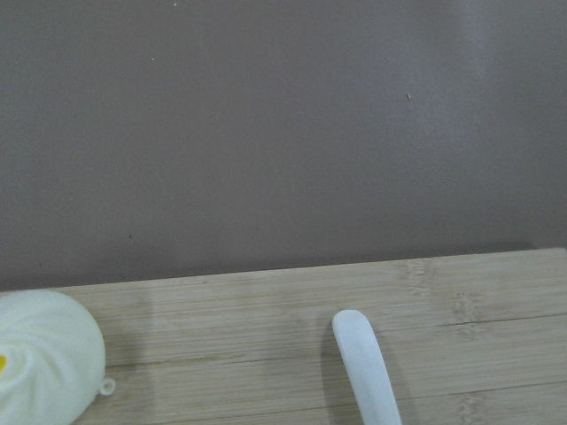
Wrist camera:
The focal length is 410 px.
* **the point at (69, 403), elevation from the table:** 1.6 inches
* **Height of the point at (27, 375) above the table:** 2.0 inches
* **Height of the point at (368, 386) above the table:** 1.0 inches
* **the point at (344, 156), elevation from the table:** 0.0 inches
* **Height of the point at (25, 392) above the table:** 2.0 inches
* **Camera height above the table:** 8.6 inches
